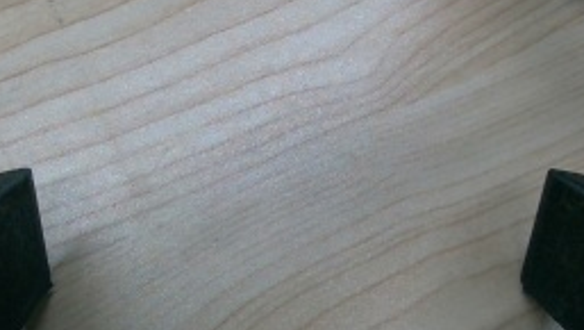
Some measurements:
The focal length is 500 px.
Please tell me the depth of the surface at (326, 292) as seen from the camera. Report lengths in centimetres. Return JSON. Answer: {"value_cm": 11.4}
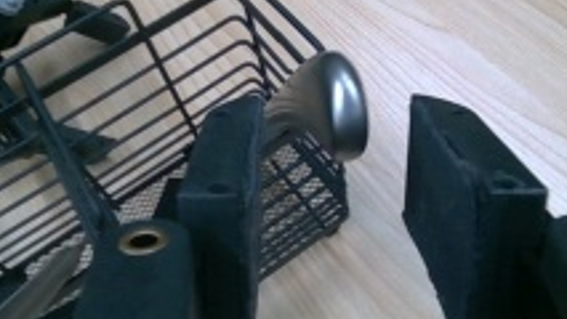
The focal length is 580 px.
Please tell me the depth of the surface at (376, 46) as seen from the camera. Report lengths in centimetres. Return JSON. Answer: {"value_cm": 36.8}
